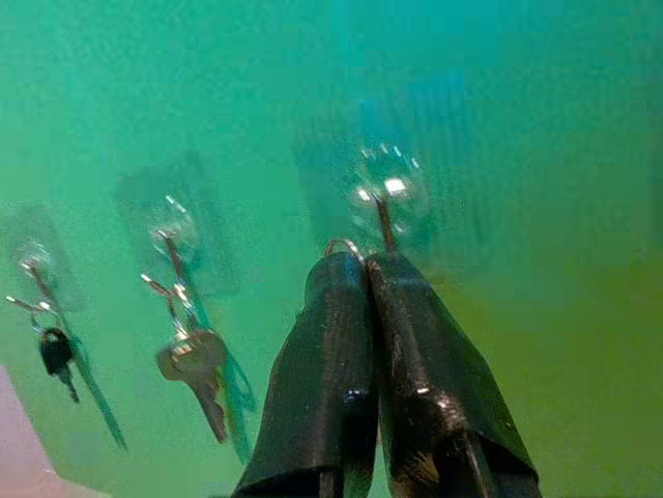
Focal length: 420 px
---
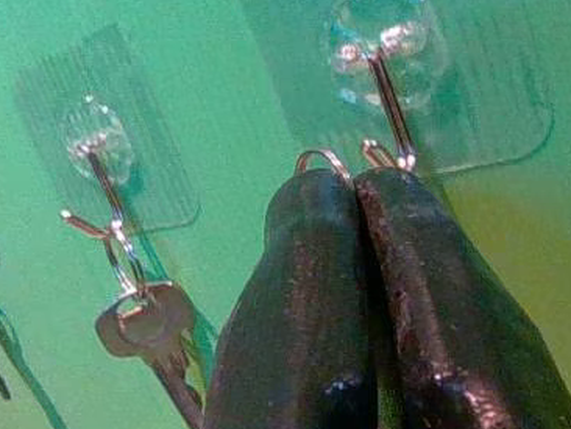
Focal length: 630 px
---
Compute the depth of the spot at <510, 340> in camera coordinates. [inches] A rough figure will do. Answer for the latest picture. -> 3 in
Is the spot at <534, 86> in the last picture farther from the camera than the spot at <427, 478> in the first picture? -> yes
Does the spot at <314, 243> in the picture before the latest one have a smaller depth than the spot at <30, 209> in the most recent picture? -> yes
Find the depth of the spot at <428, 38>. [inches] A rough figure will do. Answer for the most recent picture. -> 4 in
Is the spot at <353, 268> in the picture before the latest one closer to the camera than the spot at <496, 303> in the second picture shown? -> no
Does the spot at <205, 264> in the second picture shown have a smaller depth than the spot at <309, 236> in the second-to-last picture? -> no
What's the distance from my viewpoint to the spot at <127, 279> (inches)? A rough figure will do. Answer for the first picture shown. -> 7 in
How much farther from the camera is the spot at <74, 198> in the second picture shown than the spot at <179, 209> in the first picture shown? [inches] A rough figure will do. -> 1 in
